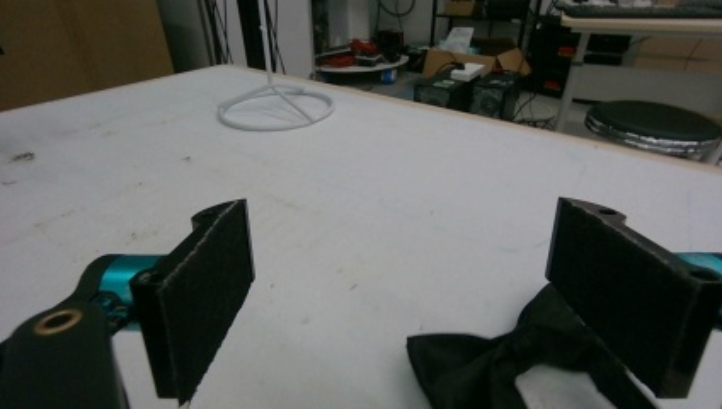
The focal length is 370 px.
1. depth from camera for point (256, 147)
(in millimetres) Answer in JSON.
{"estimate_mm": 358}
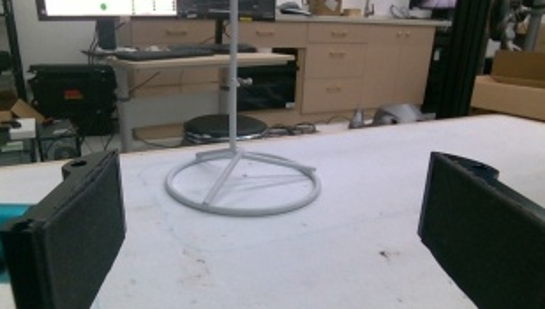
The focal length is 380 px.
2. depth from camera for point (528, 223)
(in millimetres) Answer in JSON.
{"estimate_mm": 71}
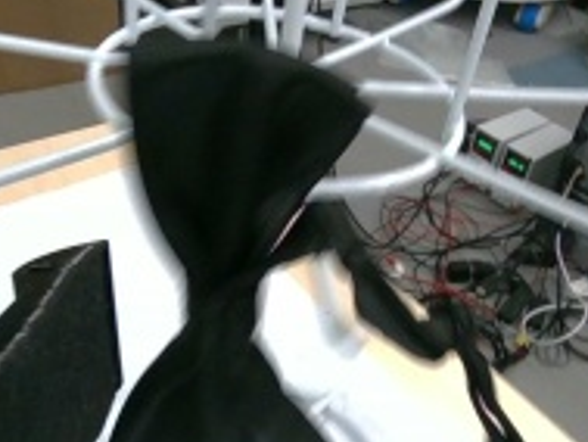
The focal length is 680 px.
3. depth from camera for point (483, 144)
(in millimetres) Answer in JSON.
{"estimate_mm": 1704}
